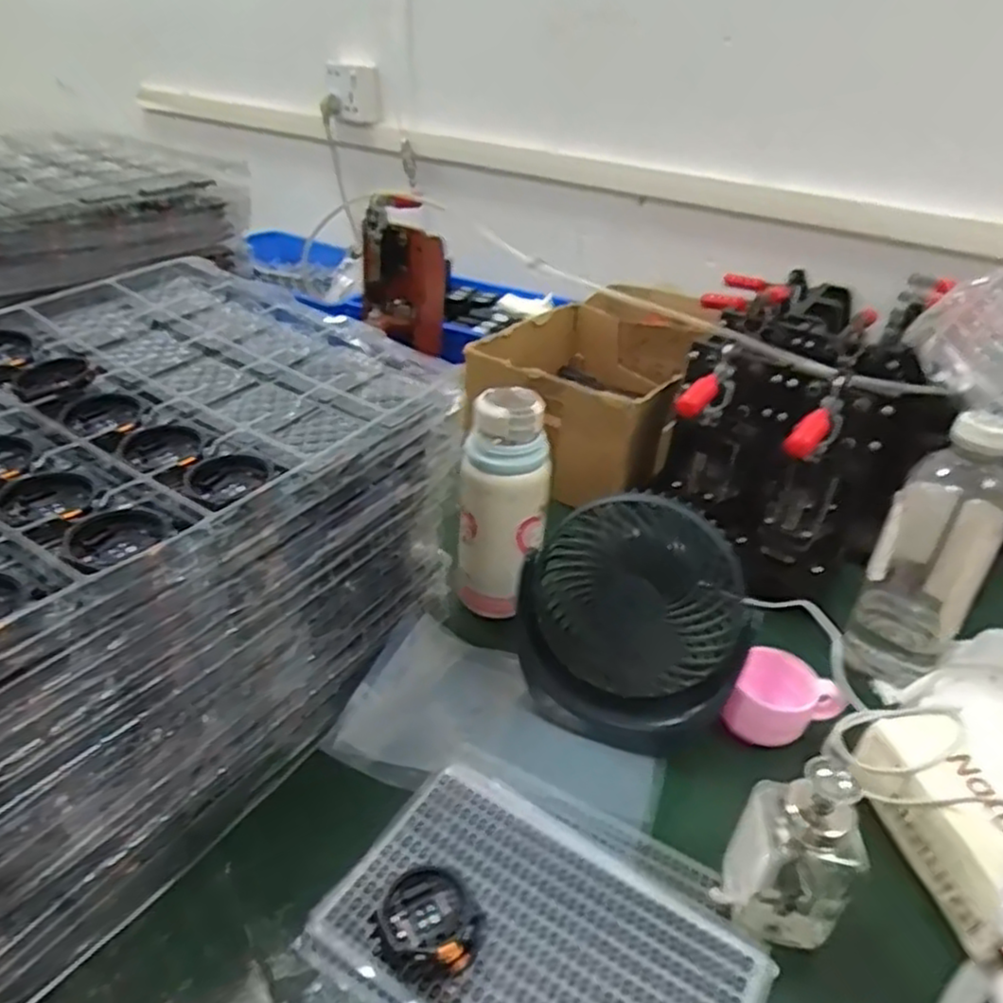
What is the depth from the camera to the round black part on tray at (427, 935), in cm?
40.4
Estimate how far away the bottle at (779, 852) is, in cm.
41.5
